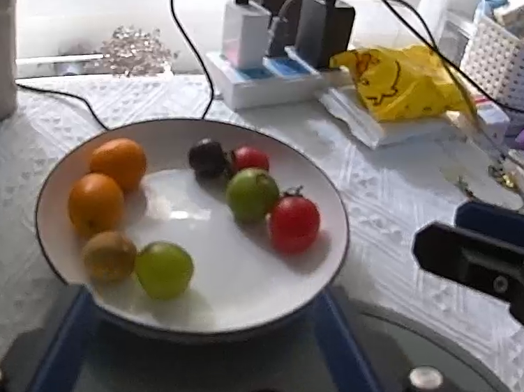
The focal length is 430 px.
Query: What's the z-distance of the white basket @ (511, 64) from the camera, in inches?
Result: 13.6 in.
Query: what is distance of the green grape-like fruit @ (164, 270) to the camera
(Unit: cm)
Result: 20.2 cm.
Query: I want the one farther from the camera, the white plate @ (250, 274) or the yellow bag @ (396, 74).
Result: The yellow bag.
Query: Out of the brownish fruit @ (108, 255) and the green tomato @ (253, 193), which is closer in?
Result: The brownish fruit.
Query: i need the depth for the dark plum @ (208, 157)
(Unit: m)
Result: 0.283 m.
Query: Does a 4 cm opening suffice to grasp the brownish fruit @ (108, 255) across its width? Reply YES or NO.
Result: YES.
